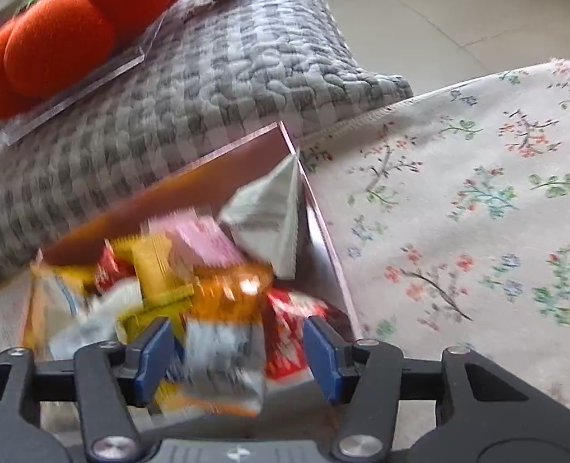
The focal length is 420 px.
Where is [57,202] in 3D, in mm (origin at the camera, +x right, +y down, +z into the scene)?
(-231, -30, 381)

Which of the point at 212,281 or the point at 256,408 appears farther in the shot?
the point at 212,281

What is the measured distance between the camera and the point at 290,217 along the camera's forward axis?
9.03 inches

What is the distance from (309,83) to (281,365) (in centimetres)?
23.9

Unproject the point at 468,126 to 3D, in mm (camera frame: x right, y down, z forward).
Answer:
(147, -82, 301)

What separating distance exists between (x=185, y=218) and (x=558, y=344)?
0.23 metres

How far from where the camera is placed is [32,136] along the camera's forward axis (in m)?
0.46

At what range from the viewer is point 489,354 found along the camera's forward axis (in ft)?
0.64

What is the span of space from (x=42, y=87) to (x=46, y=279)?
0.28 meters

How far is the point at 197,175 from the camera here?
319 millimetres

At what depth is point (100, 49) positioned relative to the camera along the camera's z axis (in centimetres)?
40.1

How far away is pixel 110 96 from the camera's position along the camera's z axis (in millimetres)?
422

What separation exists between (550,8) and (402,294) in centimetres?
120.3

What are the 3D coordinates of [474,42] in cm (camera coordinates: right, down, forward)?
(50.7, -48.4, 92.9)

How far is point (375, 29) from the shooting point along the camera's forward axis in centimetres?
114.0

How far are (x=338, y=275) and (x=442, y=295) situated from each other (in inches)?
2.77

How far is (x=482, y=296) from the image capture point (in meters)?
0.22

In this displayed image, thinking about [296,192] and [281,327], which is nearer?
[281,327]

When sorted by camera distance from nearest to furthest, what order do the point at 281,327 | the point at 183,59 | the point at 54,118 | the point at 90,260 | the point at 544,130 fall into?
the point at 281,327
the point at 544,130
the point at 90,260
the point at 183,59
the point at 54,118

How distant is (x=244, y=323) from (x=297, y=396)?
44 millimetres

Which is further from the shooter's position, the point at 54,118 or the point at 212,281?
the point at 54,118

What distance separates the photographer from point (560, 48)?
803 mm

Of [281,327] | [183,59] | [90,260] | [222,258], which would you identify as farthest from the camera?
[183,59]
